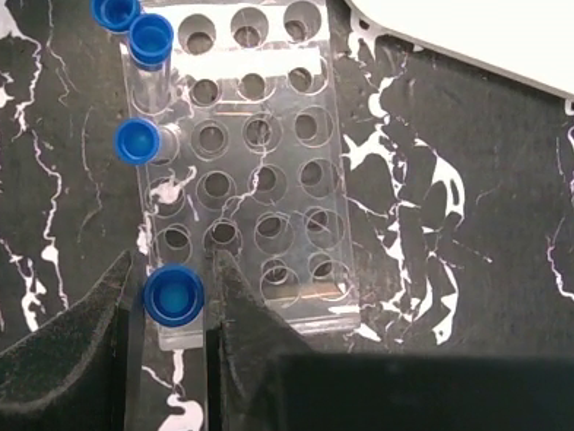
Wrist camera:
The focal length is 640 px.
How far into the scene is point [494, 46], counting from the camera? ~10.2 in.
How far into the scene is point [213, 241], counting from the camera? ~10.4 in.
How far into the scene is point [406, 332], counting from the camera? ~11.0 in.
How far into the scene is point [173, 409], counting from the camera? ~10.7 in.
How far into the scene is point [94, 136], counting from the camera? ~10.0 in.
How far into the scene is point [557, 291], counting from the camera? ~11.2 in.
